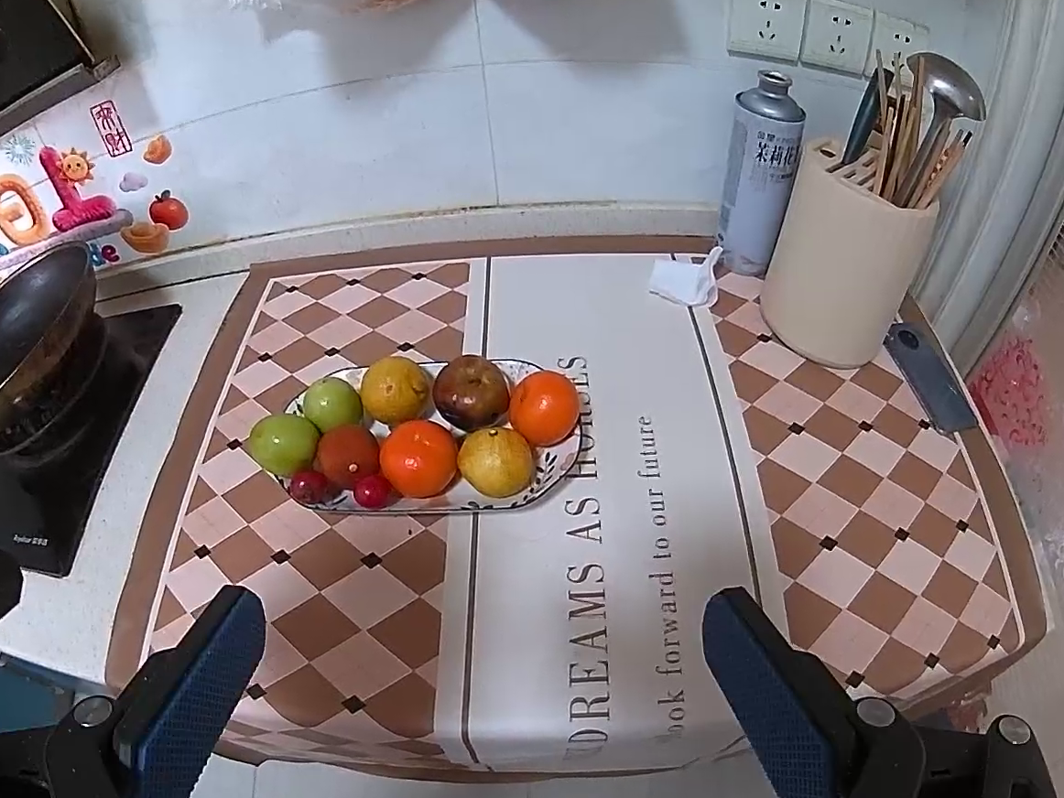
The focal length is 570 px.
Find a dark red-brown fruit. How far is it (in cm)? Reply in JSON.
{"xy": [472, 392], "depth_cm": 46.5}
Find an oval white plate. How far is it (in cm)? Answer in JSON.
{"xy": [559, 468], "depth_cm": 46.0}
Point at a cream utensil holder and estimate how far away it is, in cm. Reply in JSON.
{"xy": [848, 280], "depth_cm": 43.4}
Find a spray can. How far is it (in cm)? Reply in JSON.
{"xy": [758, 175], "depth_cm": 50.6}
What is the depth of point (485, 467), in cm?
42.9
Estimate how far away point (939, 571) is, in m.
0.372
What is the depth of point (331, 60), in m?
0.498
